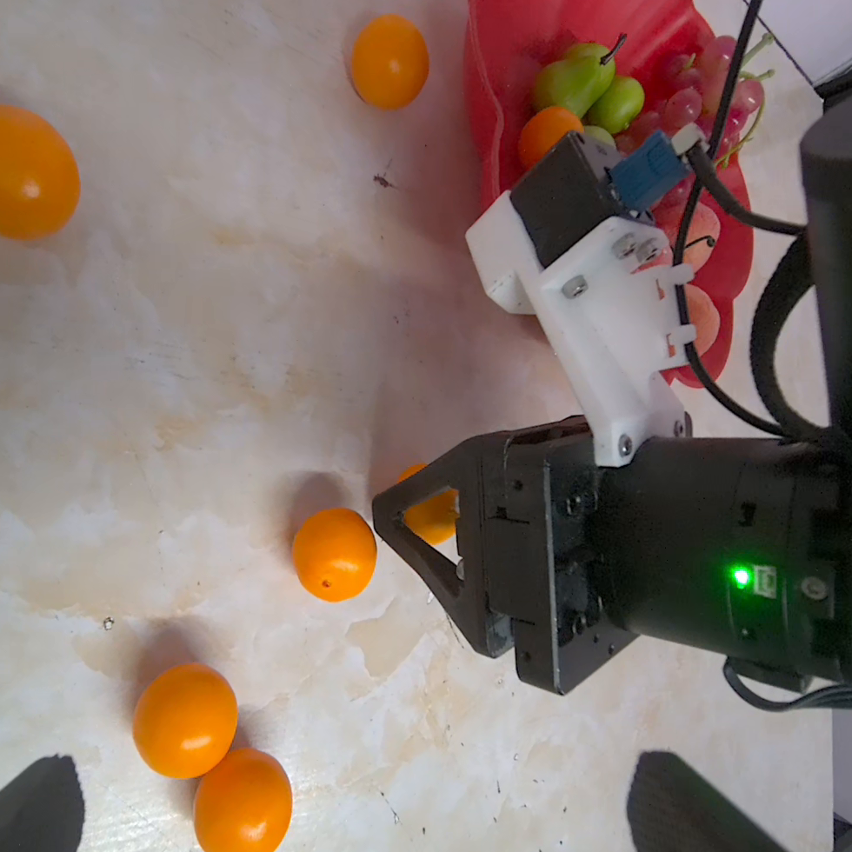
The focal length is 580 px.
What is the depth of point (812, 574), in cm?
13.1
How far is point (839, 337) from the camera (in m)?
0.109
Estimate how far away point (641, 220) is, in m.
0.173
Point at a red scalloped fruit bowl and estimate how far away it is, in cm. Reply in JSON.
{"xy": [542, 8], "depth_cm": 31.3}
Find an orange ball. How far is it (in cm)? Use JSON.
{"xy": [246, 797], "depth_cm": 19.0}
